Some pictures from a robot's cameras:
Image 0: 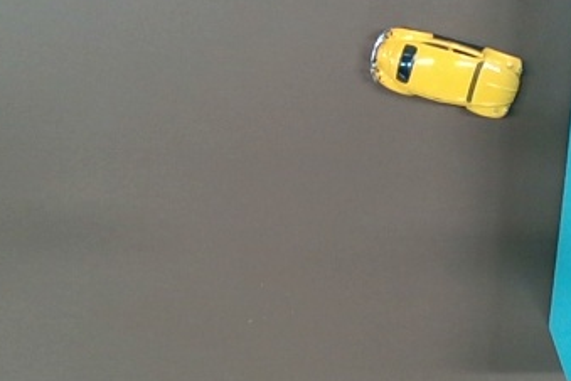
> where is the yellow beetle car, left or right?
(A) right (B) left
A
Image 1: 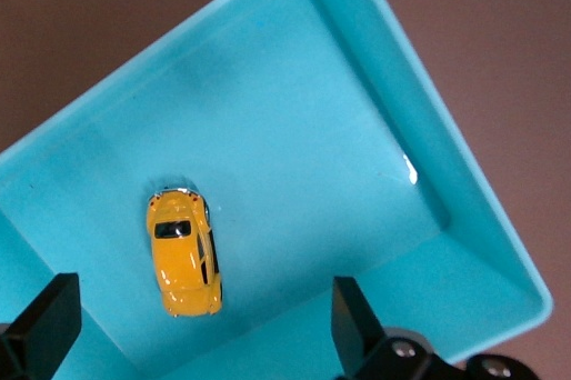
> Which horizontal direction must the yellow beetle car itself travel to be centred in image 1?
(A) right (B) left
A
